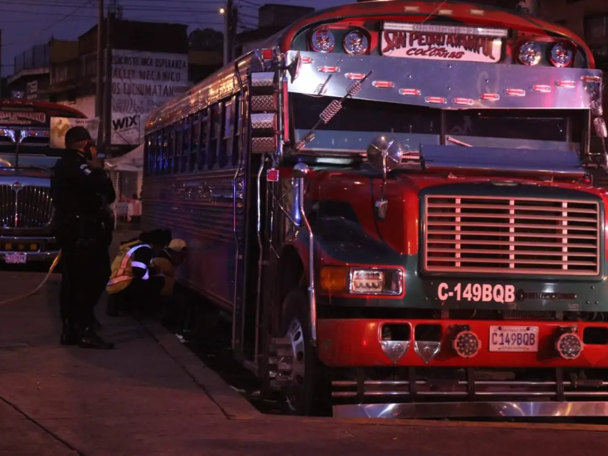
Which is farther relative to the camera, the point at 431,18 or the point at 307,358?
the point at 431,18

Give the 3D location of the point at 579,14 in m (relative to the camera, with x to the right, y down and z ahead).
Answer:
(9.77, -7.57, 36.48)

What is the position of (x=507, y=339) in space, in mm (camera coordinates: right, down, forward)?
(1266, 691, 6381)

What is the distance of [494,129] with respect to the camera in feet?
25.2

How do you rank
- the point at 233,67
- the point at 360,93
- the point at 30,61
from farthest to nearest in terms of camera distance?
the point at 30,61 → the point at 233,67 → the point at 360,93

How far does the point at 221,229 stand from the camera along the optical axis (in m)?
9.16

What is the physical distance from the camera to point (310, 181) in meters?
7.02

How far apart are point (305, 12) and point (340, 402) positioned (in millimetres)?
49298

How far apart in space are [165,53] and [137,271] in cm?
3338

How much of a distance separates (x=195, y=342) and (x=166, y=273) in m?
0.90

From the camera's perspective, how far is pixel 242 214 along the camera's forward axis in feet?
25.9

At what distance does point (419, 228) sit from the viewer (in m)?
6.30

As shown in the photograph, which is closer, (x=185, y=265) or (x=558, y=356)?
(x=558, y=356)

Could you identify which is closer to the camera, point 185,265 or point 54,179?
point 54,179

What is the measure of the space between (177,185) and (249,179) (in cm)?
430

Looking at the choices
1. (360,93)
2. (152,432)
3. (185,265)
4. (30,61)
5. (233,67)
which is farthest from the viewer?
(30,61)

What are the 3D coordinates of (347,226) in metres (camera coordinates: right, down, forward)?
(0.28, -0.01, 6.72)

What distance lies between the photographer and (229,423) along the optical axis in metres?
6.39

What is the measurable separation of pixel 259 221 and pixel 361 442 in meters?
2.06

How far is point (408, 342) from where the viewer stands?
6.26m

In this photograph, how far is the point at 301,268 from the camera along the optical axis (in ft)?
23.0

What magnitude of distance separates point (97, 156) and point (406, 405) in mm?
4550

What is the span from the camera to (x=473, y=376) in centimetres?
652
